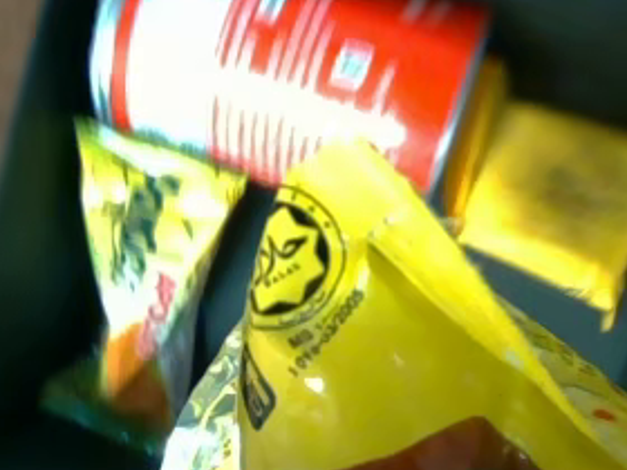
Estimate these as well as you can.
From the viewpoint of this shot, is pixel <234, 285> under 0.2 m away? Yes or no? Answer: no
Camera-to-pixel <498, 50> range? (in meters) Use a full sentence. Answer: The depth of pixel <498, 50> is 0.226 m.
i need the depth for pixel <182, 278>
(in meters) Use a full sentence. Answer: In this image, the depth of pixel <182, 278> is roughly 0.227 m.
What's the distance between pixel <234, 285> and pixel <182, 278>? (in meters) Use a full sentence. Answer: The real-world distance between pixel <234, 285> and pixel <182, 278> is approximately 0.042 m.
How far from the camera would you say pixel <520, 68> is? (in meters) Use a full sentence. Answer: Looking through the camera, pixel <520, 68> is about 0.233 m away.
What distance separates pixel <614, 265> from the camera? (in meters) Use a full sentence. Answer: The distance between the lens and pixel <614, 265> is 0.219 m.
